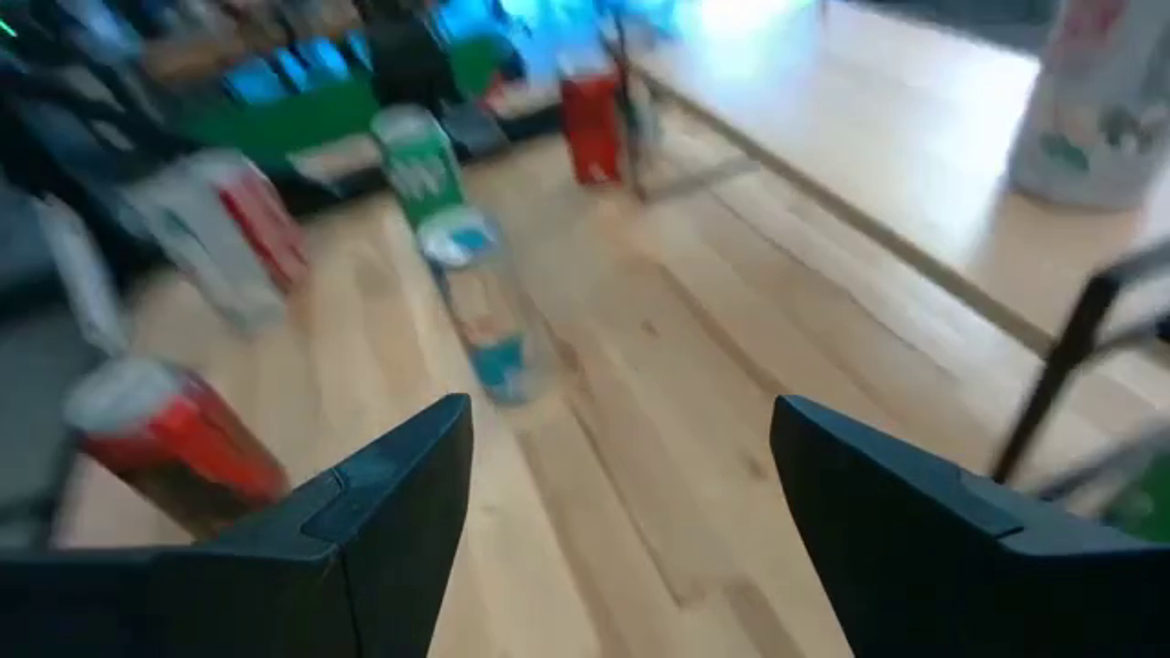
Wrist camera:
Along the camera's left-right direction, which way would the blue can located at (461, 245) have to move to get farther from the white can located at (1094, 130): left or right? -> left
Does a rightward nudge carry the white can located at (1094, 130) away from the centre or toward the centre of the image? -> away from the centre
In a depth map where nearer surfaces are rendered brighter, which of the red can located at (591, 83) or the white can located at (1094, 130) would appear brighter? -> the white can
